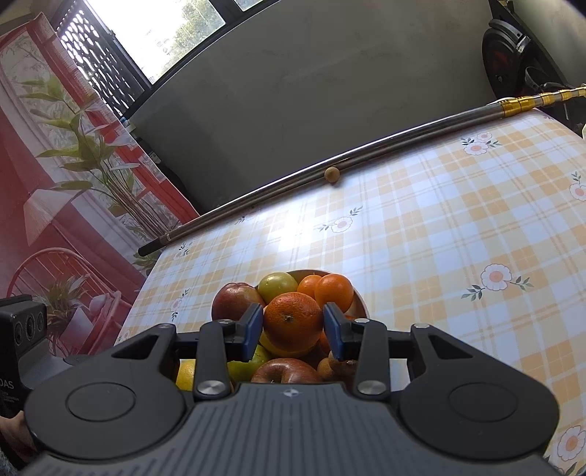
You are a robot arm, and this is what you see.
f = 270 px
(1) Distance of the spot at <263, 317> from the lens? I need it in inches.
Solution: About 5.1 in.
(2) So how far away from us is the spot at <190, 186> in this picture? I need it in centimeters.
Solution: About 181.6 cm.
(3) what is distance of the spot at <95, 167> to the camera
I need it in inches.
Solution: About 31.9 in.
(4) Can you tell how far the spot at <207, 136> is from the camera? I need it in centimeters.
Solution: About 154.0 cm.
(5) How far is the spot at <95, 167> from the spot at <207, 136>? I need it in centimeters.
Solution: About 84.8 cm.
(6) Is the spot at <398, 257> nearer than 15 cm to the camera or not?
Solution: No.
